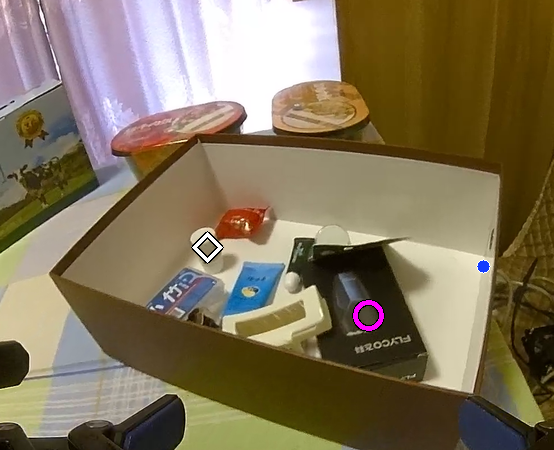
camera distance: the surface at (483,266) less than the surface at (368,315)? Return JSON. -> {"result": false}
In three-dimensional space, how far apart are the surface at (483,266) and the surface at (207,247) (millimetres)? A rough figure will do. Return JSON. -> {"result_mm": 289}
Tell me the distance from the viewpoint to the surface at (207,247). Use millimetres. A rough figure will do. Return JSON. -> {"result_mm": 439}
